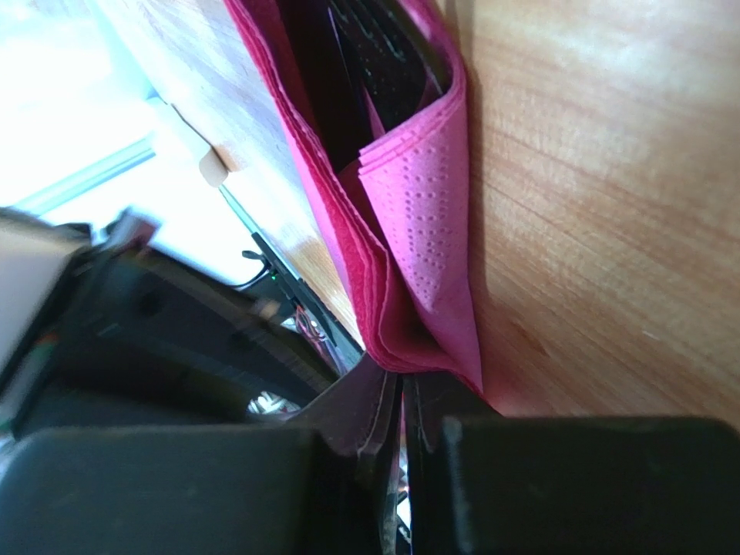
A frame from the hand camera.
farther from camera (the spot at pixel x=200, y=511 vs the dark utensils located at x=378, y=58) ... the dark utensils located at x=378, y=58
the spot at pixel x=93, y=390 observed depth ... 15 centimeters
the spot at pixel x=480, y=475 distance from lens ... 3 centimeters
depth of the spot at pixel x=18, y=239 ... 14 centimeters
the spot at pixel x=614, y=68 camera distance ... 4 centimeters
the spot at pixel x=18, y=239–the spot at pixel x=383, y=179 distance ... 11 centimeters
